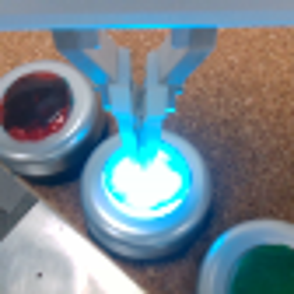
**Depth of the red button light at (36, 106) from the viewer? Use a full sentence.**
The distance between the lens and the red button light at (36, 106) is 20.0 cm.

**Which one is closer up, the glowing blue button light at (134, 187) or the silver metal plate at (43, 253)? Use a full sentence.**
Between the glowing blue button light at (134, 187) and the silver metal plate at (43, 253), the one more in the foreground is the glowing blue button light.

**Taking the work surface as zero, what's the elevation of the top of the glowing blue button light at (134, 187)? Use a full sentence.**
The top of the glowing blue button light at (134, 187) is 4.5 cm above the work surface.

